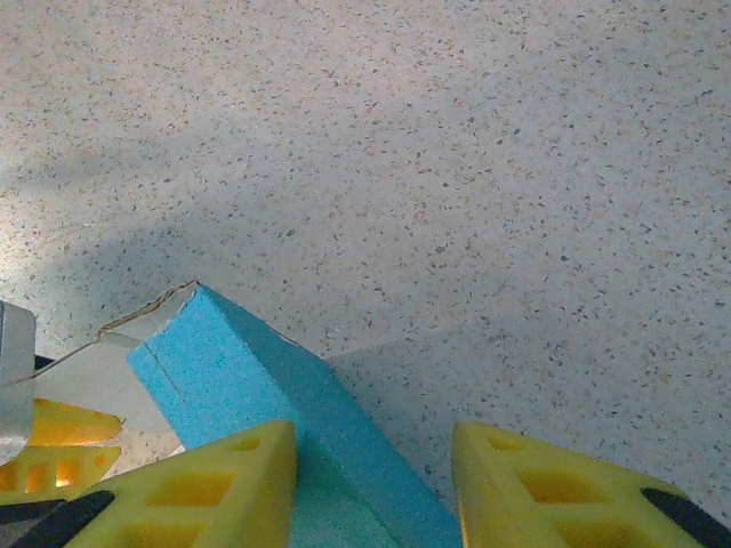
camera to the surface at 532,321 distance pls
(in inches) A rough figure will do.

Estimated at 9 inches.

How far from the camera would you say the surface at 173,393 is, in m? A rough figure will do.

Somewhere near 0.11 metres.

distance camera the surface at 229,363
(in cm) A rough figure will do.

I'd say 10 centimetres.

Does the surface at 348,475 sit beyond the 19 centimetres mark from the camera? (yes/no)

no

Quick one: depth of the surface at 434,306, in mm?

About 231 millimetres from the camera.

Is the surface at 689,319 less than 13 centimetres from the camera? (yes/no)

no

